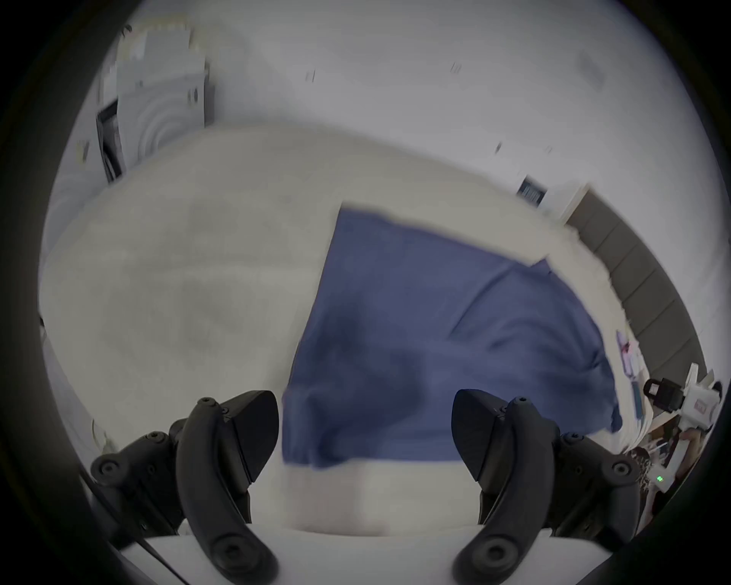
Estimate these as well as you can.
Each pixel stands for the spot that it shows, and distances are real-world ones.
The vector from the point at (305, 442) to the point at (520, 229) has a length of 769 mm.
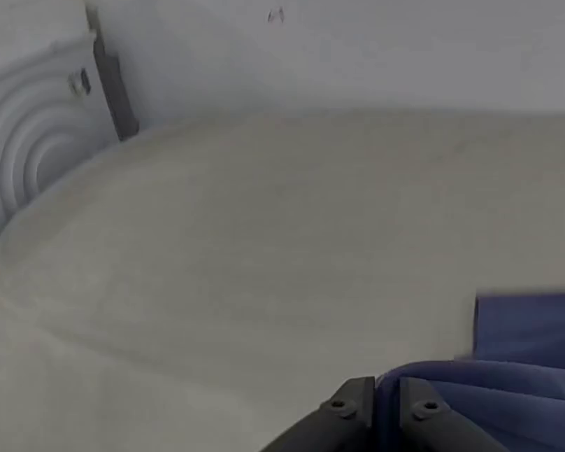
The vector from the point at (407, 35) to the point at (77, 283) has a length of 850 mm.
